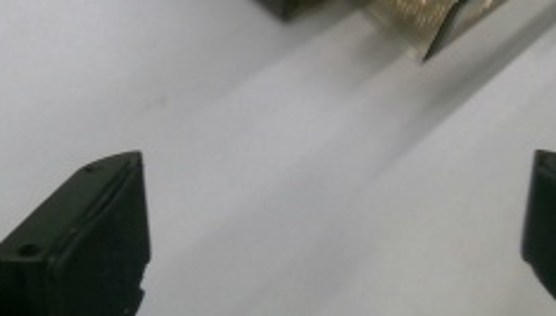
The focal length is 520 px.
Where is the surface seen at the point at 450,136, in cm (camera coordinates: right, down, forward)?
(7.0, -0.9, 21.0)

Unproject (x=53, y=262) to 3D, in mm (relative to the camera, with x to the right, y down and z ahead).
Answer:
(-28, 13, 64)

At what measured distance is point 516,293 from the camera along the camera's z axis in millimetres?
176

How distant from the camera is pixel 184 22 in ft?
0.775

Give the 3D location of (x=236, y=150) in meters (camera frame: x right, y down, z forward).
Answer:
(-0.016, -0.003, 0.201)

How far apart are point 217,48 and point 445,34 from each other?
0.100 m

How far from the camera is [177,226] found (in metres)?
0.183

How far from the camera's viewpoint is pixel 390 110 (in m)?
0.216

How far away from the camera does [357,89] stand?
0.222 m

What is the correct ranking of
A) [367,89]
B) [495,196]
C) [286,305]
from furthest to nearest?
[367,89] > [495,196] > [286,305]

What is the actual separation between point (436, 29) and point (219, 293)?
11.5 cm

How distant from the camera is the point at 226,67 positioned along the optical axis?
22.3 cm

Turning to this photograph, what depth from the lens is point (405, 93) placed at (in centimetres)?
22.1

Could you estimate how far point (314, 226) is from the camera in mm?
186

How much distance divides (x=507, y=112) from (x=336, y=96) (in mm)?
74

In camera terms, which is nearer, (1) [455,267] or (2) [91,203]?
(2) [91,203]

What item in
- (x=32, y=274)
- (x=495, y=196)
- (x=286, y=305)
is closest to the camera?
(x=32, y=274)

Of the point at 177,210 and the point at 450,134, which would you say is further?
the point at 450,134

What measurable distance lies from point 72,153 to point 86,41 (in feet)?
0.192

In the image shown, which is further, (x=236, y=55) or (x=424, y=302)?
(x=236, y=55)

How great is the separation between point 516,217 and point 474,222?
17 mm

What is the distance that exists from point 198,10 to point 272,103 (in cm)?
6.3

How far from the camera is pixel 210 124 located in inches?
8.16
